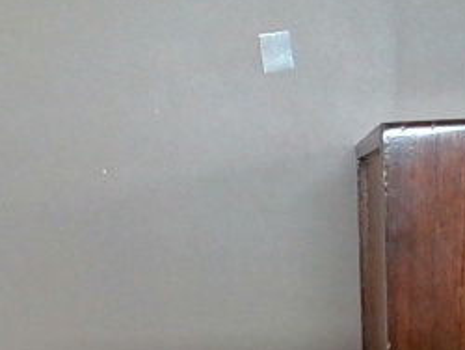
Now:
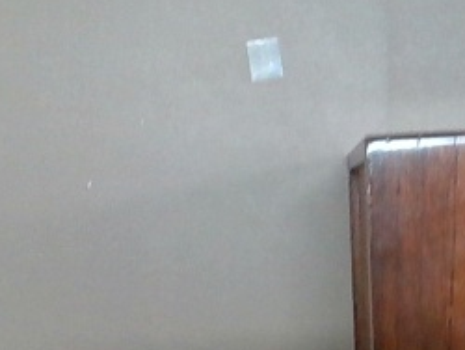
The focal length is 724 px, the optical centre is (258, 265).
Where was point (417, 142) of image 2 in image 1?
[430, 129]
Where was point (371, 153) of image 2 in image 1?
[387, 138]
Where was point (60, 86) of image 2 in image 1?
[77, 75]
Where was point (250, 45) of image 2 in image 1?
[262, 37]
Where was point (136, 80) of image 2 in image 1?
[151, 70]
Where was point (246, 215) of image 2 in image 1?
[258, 202]
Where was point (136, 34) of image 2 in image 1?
[152, 25]
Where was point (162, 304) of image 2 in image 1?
[175, 288]
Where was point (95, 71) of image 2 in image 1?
[112, 61]
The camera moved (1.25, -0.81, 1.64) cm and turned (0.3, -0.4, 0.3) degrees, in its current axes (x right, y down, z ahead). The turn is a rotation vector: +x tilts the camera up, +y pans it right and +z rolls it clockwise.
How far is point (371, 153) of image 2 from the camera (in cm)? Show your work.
Same point in image 1: (387, 138)
Lens distortion: small
Corrected for the turn = (387, 138) rotated by (-0.3, 0.4, -0.3) degrees = (391, 141)
Parallax in x = 391 − 371 = 20 px
Pixels from centre = 391 − 258 = 133 px
Depth = (focal length × move right − pixels from centre × move ahead) ÷ parallax = (724 × 1.25 − 133 × 1.64) ÷ 20 = (905 − 218.12) ÷ 20 = 686.88 ÷ 20 = 34.3 cm
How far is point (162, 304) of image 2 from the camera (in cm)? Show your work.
Same point in image 1: (175, 288)
Lens distortion: small
Corrected for the turn = (175, 288) rotated by (-0.3, 0.4, -0.3) degrees = (180, 292)
Parallax in x = 180 − 162 = 18 px
Pixels from centre = 180 − 258 = -78 px
Depth = (focal length × move right − pixels from centre × move ahead) ÷ parallax = (724 × 1.25 − (-78) × 1.64) ÷ 18 = (905 − (-127.92)) ÷ 18 = 1032.92 ÷ 18 = 57.4 cm
